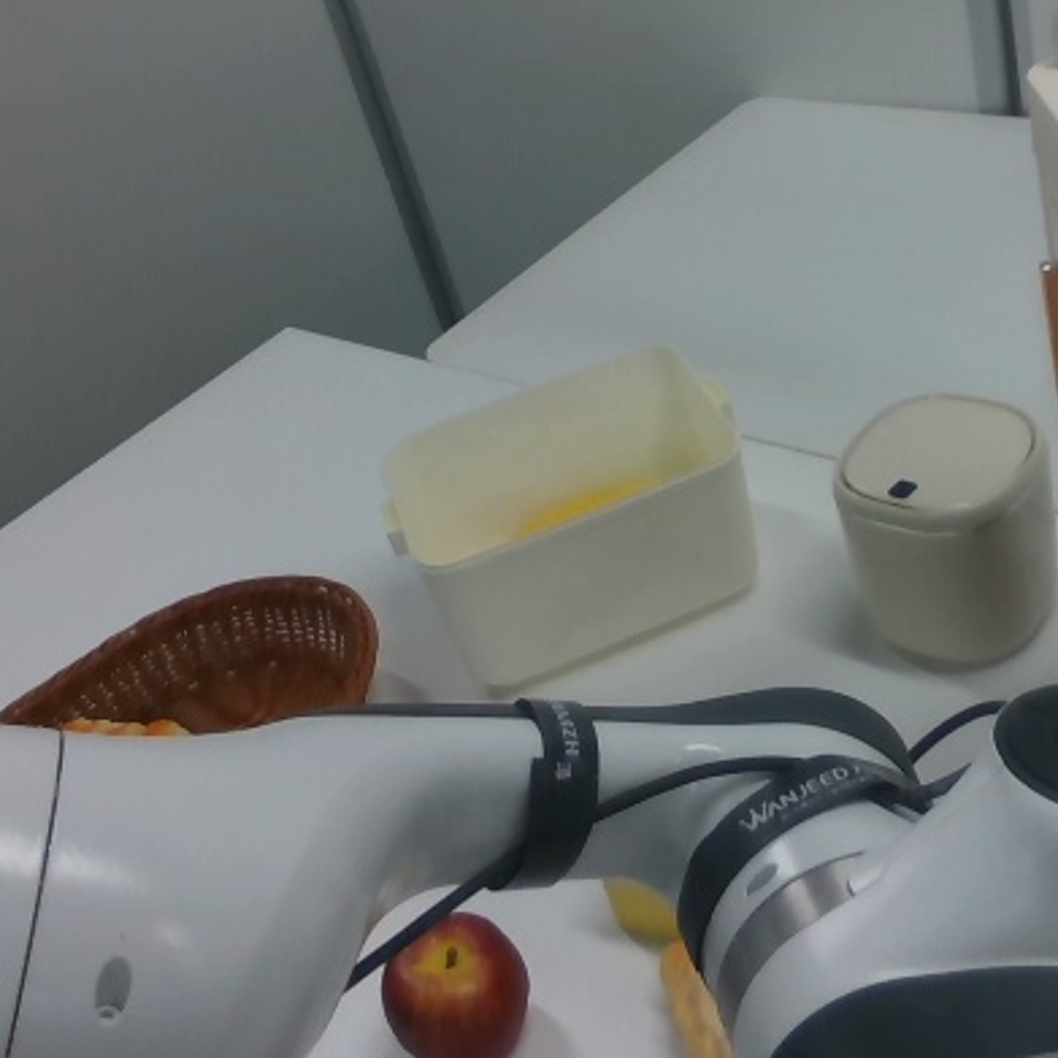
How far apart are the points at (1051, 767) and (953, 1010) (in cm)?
7.7
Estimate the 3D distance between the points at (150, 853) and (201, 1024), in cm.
4.3
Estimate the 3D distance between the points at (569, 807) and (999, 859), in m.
0.149
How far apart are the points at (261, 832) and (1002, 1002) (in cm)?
22.1
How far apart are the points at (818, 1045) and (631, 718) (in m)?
0.140
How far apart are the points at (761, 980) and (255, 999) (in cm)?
16.4
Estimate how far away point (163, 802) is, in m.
0.423
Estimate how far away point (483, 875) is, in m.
0.557
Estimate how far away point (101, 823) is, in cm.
41.0
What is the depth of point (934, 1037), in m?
0.480
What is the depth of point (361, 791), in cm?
47.6
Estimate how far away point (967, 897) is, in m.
0.493
